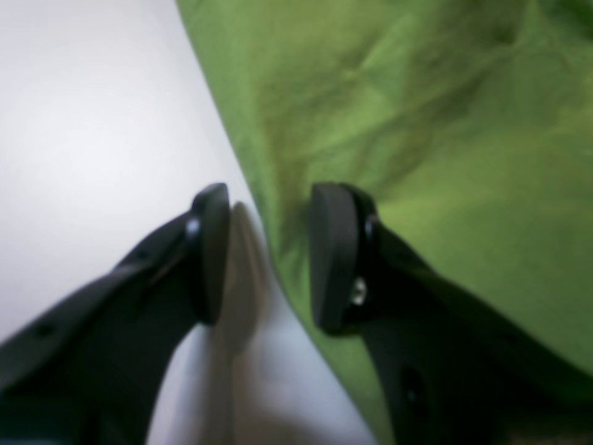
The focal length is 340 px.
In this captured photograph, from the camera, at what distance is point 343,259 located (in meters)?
0.086

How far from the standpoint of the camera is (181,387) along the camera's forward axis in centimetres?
11.8

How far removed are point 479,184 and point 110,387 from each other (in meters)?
0.138

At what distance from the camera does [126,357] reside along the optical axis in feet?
0.219

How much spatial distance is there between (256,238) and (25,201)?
3.50 inches

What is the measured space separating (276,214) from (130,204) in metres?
0.057

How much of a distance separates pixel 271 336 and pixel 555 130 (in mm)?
141

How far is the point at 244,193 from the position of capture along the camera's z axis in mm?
126

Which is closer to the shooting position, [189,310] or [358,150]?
[189,310]

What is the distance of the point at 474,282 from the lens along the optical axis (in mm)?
126

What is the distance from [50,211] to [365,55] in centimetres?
13.5

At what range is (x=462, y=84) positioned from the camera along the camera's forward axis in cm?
13.9

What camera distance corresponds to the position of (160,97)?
13.2 cm

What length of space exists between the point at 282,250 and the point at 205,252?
0.121ft

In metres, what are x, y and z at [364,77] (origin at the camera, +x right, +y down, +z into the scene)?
(0.026, -0.056, 0.133)

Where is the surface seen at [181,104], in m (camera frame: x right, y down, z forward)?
(-0.047, -0.048, 0.133)

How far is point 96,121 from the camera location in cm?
12.8

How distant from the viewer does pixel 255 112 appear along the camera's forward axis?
0.123m

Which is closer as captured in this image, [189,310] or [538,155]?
[189,310]

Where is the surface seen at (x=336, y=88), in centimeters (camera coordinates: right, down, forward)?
(1.5, -5.1, 13.1)

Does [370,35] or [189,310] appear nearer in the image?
[189,310]
